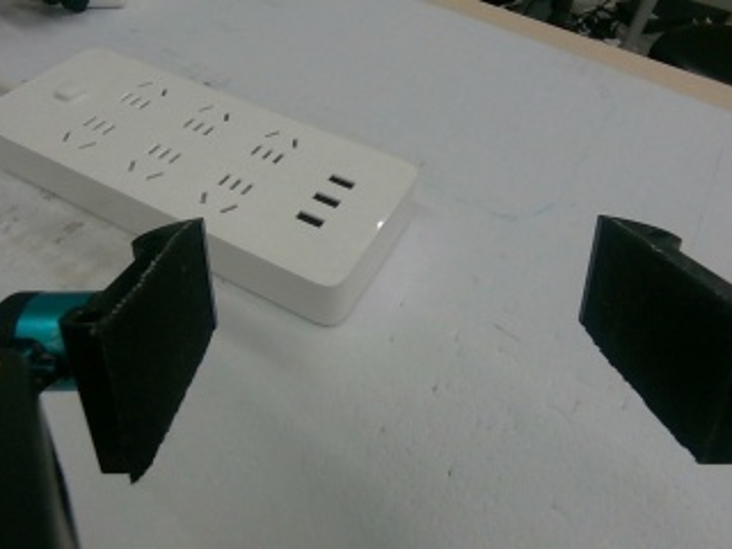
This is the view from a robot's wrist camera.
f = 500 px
Q: please estimate depth for point [696, 513]
Options: 6.3 cm | 17.6 cm | 10.5 cm
A: 17.6 cm
Q: Estimate the real-world distance between point [204, 367] and point [728, 207].
Options: 54.3 cm | 29.1 cm
A: 29.1 cm
Q: Of point [728, 207] and point [444, 76], which is a longer way from the camera?
Options: point [728, 207] | point [444, 76]
A: point [444, 76]
Q: What's the camera depth reading for point [174, 394]?
Options: 5.4 cm | 9.0 cm
A: 9.0 cm
Q: Tell me the distance from the viewpoint to point [67, 369].
Options: 11.3 cm | 7.8 cm | 16.6 cm | 5.3 cm
A: 7.8 cm
Q: What's the camera depth reading for point [378, 348]?
Options: 45.3 cm | 20.9 cm | 9.7 cm | 4.5 cm
A: 20.9 cm
